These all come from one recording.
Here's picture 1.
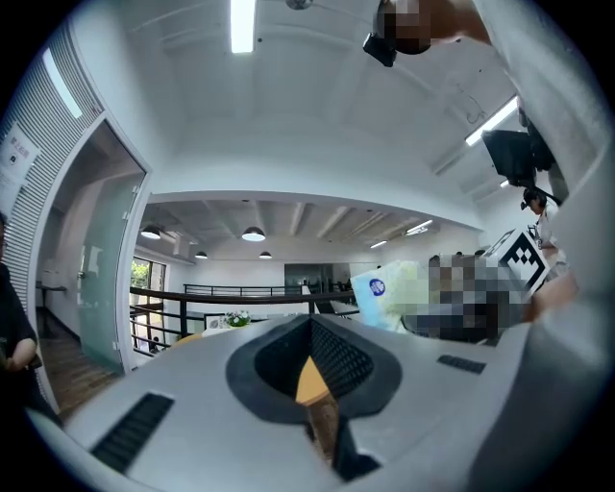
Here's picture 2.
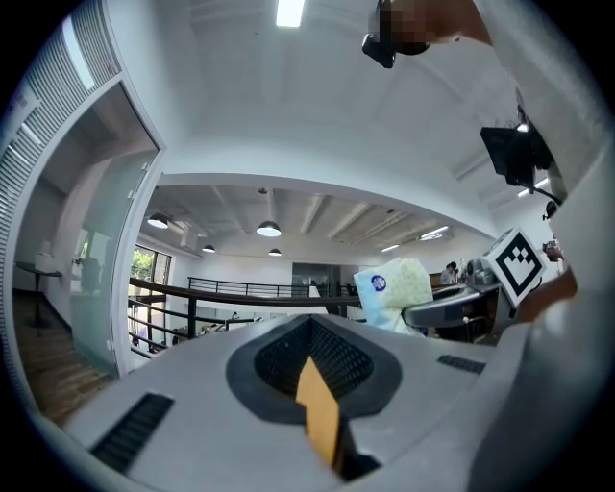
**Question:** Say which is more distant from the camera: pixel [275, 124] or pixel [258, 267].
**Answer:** pixel [258, 267]

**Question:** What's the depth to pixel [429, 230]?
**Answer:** 4.65 m

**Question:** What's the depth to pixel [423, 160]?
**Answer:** 1.95 m

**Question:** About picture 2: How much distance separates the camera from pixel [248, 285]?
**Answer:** 5.82 m

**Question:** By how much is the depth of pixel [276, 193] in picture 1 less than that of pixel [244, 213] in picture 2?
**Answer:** 3.10 m

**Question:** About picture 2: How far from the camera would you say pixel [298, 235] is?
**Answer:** 6.67 m

